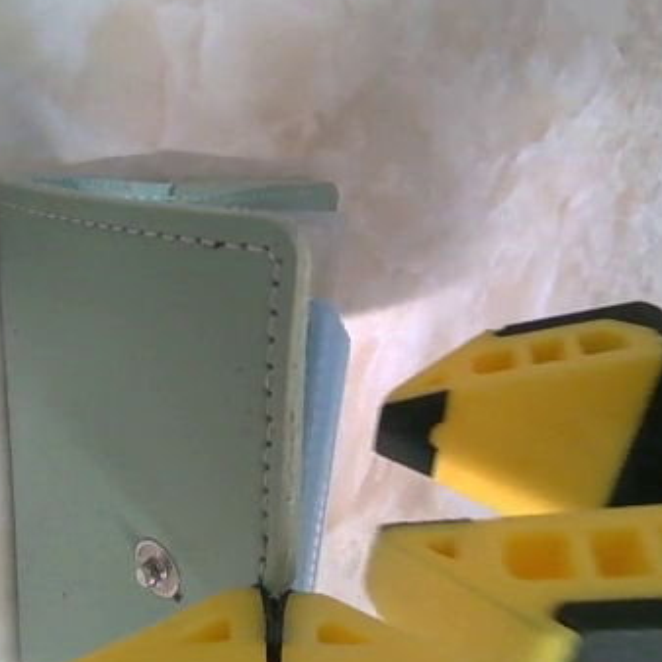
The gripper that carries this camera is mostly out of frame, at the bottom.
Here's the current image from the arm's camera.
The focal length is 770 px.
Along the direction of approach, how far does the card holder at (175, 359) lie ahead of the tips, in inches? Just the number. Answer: 0.7
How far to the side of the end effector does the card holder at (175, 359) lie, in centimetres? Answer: left: 1.3
